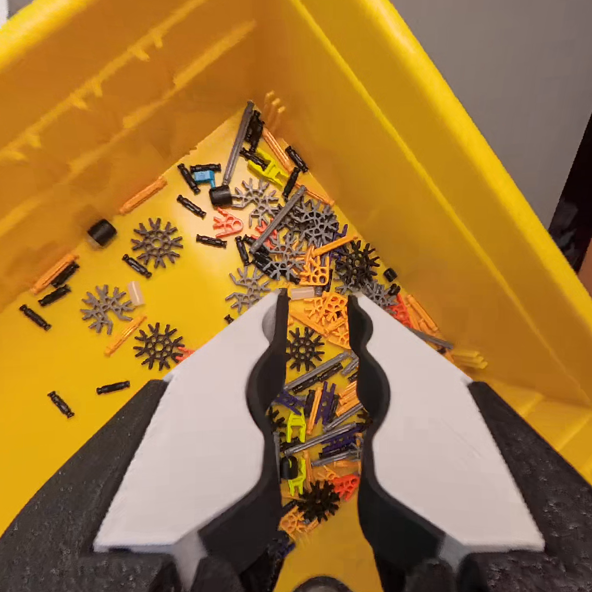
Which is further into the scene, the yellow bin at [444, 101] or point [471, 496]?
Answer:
The yellow bin at [444, 101].
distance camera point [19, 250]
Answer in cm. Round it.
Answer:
Approximately 17 centimetres.
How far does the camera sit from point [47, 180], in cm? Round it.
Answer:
Approximately 15 centimetres.
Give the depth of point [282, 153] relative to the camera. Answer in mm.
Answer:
Approximately 212 millimetres.
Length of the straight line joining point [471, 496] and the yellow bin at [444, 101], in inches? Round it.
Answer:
Approximately 4 inches.
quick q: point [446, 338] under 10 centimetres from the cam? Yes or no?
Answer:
No.
